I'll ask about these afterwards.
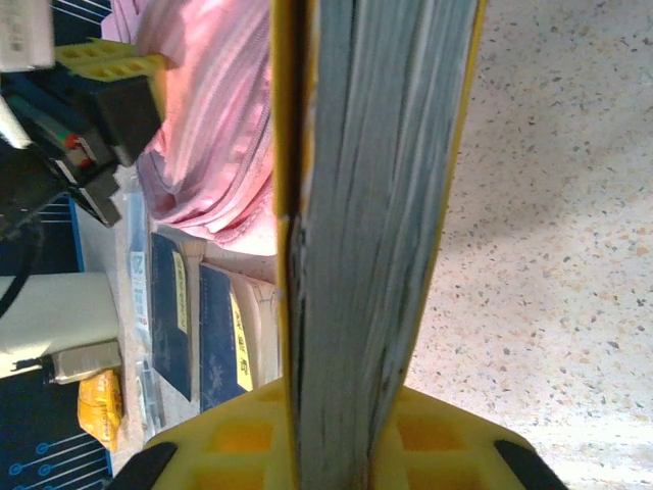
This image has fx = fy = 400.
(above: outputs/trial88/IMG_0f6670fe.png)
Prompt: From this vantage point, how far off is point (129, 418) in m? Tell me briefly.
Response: Estimated at 0.635 m.

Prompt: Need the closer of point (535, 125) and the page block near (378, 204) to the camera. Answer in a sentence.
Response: That's the page block near (378, 204).

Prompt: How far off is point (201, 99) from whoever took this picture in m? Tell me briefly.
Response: About 0.242 m from the camera.

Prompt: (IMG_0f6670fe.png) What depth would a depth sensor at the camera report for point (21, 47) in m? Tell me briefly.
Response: Estimated at 0.169 m.

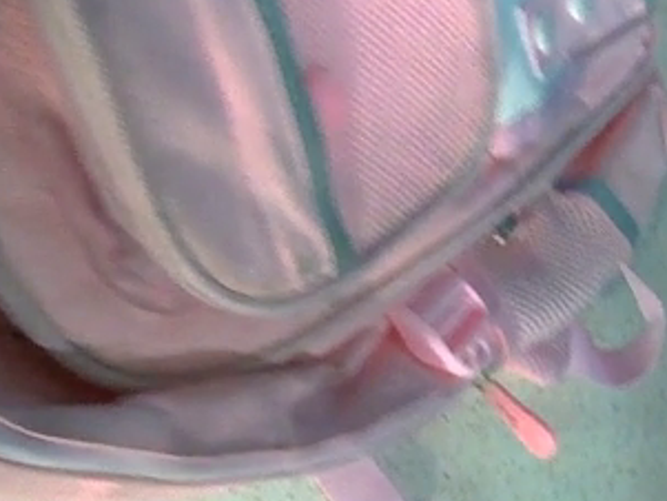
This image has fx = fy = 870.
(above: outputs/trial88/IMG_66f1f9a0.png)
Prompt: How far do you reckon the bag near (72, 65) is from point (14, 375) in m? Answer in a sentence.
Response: I get 0.062 m.

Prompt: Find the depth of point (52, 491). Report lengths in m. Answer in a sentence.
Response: That's 0.155 m.

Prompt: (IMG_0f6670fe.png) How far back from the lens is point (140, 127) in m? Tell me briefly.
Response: Around 0.236 m.

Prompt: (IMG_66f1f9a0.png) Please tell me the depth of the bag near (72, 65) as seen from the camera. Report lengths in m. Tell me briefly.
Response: Close to 0.149 m.

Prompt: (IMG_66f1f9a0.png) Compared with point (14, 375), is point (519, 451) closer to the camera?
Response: no

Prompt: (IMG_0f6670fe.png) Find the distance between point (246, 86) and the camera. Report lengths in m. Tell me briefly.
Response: Roughly 0.230 m from the viewpoint.

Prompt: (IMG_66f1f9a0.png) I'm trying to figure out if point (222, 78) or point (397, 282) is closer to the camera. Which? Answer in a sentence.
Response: Point (222, 78) is closer to the camera.

